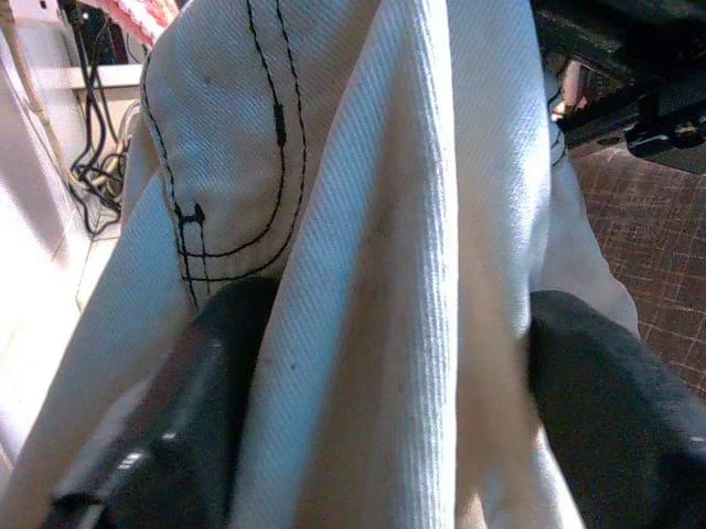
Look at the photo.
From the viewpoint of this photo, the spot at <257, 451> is 7 centimeters away.
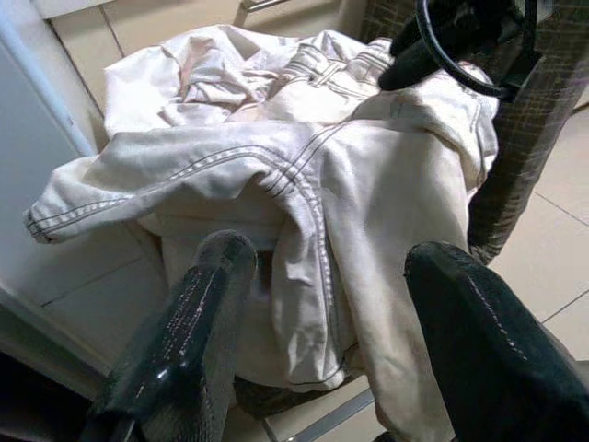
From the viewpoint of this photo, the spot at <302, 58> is 45 centimeters away.
